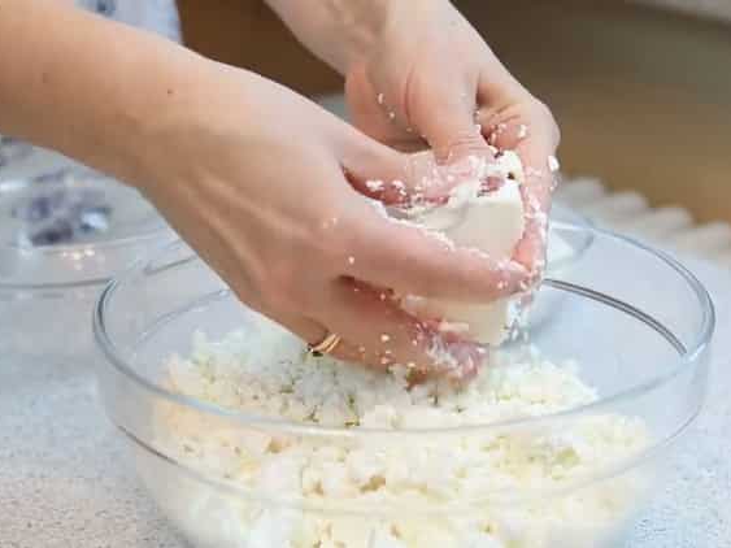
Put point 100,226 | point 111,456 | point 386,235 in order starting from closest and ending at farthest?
point 386,235 < point 111,456 < point 100,226

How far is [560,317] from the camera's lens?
75 centimetres

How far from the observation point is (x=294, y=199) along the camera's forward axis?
51 centimetres

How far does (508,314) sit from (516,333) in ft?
0.30

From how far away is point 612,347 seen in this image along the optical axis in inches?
28.4

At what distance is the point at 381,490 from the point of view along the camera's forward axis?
522 millimetres

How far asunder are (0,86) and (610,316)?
39 cm

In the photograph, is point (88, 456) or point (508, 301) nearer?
point (508, 301)

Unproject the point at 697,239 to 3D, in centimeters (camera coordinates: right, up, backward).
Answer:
(33, 3, -115)

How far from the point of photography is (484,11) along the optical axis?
4.87ft

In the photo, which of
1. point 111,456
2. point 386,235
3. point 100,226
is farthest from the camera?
point 100,226

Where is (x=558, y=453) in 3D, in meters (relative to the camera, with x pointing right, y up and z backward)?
(0.09, -0.08, -0.54)

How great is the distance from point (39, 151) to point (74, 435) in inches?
15.9

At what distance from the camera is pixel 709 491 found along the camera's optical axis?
669 mm

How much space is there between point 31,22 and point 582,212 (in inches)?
30.2

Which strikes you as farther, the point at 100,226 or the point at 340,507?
the point at 100,226

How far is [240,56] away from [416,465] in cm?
95

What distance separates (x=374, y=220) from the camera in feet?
1.64

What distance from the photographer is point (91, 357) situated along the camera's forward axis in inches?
33.2

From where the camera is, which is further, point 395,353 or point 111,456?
point 111,456

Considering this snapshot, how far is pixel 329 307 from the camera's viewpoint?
528 mm

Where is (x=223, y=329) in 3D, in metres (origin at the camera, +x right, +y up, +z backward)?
(-0.09, -0.03, -0.74)

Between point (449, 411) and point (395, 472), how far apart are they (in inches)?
3.1
